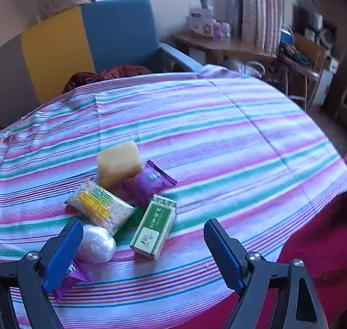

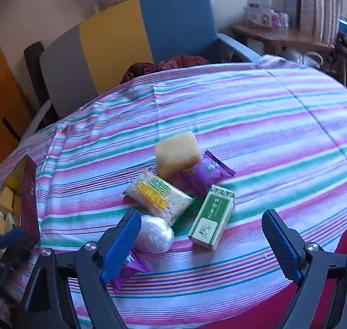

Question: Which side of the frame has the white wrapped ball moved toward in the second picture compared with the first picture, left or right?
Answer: right

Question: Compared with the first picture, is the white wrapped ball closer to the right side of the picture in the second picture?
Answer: yes

